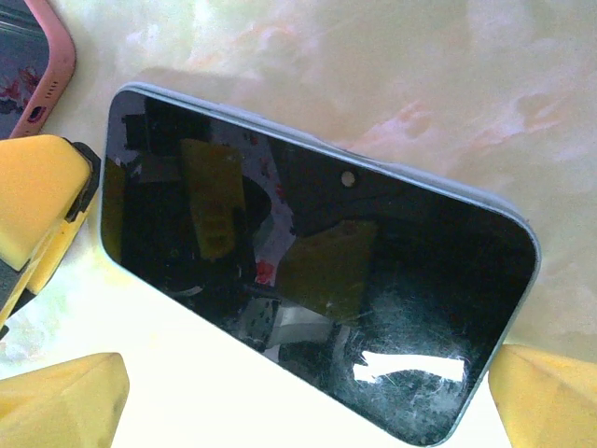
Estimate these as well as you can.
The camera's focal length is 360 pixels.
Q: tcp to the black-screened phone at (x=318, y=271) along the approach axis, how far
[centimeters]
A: About 2.6 cm along the axis.
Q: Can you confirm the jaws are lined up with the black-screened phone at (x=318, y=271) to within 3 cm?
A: Yes
